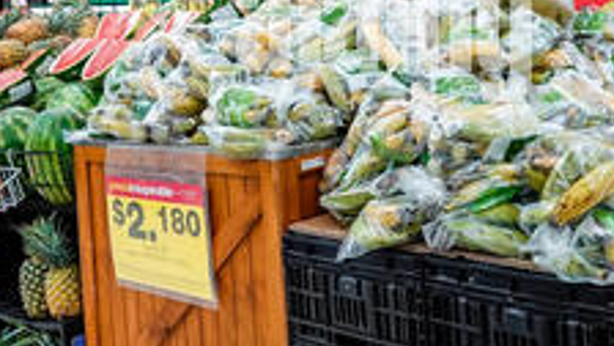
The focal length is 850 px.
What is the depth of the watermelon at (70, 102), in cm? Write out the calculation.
Opposite edges: (45, 95), (96, 103)
Real size ≈ 13.8 cm
Size in the image = √((96 - 45)² + (103 - 95)²) = 52 px
Distance = focal length × real size / size in the image = 850 × 13.8 / 52 = 225.6 cm
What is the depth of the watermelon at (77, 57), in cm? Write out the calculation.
Opposite edges: (51, 75), (93, 37)
Real size ≈ 17.0 cm
Size in the image = √((93 - 51)² + (75 - 37)²) = 57 px
Distance = focal length × real size / size in the image = 850 × 17.0 / 57 = 253.5 cm
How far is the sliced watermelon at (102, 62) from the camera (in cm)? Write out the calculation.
Opposite edges: (120, 38), (84, 80)
Real size ≈ 16.3 cm
Size in the image = √((120 - 84)² + (80 - 38)²) = 55 px
Distance = focal length × real size / size in the image = 850 × 16.3 / 55 = 251.9 cm
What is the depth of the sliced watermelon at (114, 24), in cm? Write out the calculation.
Opposite edges: (97, 26), (137, 23)
Real size ≈ 13.3 cm
Size in the image = √((137 - 97)² + (26 - 23)²) = 40 px
Distance = focal length × real size / size in the image = 850 × 13.3 / 40 = 282.6 cm
